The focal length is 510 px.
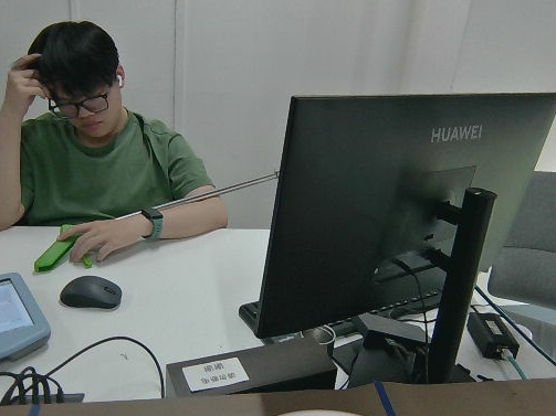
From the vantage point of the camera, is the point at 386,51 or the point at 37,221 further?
the point at 386,51

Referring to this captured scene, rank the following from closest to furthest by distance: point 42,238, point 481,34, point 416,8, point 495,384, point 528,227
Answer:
1. point 495,384
2. point 42,238
3. point 528,227
4. point 481,34
5. point 416,8

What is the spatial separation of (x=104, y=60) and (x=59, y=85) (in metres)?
0.111

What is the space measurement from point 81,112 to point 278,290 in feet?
2.471

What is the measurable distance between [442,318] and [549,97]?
38.6 centimetres

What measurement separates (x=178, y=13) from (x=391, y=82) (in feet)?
3.096

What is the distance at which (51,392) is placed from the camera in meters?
0.675

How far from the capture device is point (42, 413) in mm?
547

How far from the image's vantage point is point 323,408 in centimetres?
59.0

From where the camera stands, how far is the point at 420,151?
651 millimetres

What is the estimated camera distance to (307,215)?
1.949ft

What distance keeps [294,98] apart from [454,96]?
0.815ft

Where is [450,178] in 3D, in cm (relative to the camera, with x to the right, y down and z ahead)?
(23.8, -4.1, 70.5)

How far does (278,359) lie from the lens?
0.723m

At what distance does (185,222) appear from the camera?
1183 mm

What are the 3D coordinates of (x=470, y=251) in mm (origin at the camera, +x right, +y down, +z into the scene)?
(252, 57, 669)

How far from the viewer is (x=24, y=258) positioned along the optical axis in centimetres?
104.4

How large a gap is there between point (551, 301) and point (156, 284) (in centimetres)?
125.7

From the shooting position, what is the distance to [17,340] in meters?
0.760

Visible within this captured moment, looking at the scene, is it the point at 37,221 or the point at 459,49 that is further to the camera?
the point at 459,49

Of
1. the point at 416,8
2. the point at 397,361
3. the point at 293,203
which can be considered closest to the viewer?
the point at 293,203

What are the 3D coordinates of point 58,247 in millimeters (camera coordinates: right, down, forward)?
(-447, 81, 1038)

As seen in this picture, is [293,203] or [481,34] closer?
[293,203]
